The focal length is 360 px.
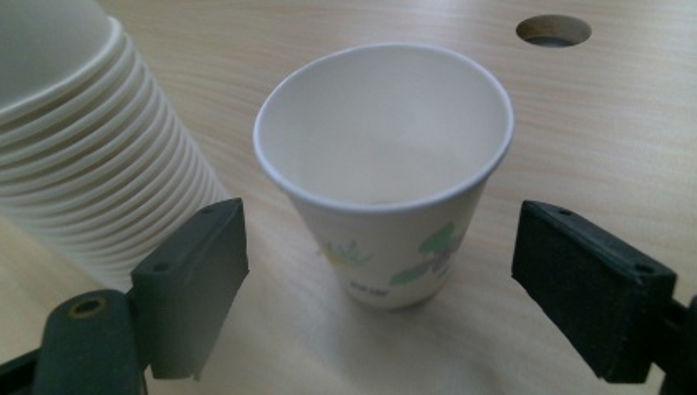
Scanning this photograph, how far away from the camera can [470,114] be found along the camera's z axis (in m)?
0.112

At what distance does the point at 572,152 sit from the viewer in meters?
0.186

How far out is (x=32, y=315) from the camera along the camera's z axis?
0.561 ft

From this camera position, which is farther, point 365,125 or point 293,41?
point 293,41

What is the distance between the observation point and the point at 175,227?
149 millimetres

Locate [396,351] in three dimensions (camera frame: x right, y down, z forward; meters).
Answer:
(0.019, 0.059, 0.136)

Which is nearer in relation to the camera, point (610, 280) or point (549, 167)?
point (610, 280)

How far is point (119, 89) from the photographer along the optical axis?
115 mm

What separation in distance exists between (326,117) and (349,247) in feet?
0.173

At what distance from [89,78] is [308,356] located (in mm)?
120

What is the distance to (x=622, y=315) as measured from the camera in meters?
0.065

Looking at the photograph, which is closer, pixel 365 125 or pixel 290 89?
pixel 290 89

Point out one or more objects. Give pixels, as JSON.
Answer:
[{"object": "single paper cup", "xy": [387, 175]}]

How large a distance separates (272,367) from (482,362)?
7.9cm

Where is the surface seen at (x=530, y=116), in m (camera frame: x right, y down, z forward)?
(0.107, -0.047, 0.209)

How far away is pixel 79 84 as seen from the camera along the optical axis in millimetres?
103

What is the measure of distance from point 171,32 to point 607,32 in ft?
1.272

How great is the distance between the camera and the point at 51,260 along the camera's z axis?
191 mm
